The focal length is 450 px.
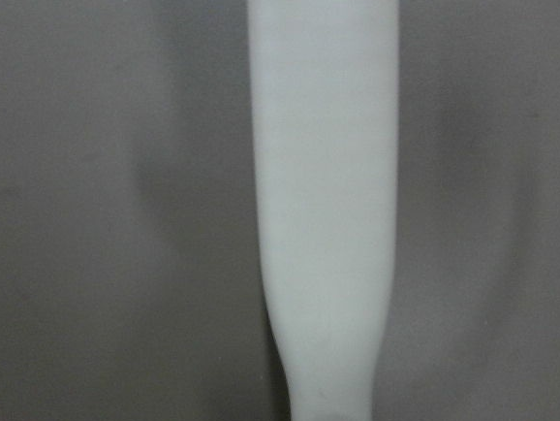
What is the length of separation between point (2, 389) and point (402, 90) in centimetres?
27.4

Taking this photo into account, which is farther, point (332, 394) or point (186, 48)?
point (186, 48)

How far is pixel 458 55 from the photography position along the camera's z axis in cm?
22.1

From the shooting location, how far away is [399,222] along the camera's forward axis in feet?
0.771

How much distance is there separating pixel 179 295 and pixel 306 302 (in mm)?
144

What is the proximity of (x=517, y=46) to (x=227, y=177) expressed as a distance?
0.159m

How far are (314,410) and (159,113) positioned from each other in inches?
6.52

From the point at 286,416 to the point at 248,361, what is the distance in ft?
0.128

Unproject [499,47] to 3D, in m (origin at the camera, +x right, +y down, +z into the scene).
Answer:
(0.108, -0.081, 0.220)

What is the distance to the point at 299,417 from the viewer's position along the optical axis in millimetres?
123

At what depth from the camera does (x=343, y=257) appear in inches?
4.44

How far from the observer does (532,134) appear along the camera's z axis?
22.6 cm

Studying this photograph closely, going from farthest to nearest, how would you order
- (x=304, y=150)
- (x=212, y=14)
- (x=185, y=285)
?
(x=185, y=285), (x=212, y=14), (x=304, y=150)

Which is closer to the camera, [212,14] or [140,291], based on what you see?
[212,14]

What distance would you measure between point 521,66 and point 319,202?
17.0cm

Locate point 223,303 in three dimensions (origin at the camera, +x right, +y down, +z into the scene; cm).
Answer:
(-3.1, 5.0, 24.4)

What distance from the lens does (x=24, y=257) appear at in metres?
0.242

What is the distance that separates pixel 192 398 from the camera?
0.828ft

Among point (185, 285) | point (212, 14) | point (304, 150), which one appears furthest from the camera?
point (185, 285)

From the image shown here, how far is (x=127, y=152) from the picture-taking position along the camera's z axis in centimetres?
23.3

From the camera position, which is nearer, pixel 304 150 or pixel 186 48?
pixel 304 150

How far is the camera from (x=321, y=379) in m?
0.119

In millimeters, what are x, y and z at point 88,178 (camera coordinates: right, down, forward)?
(-100, -16, 235)
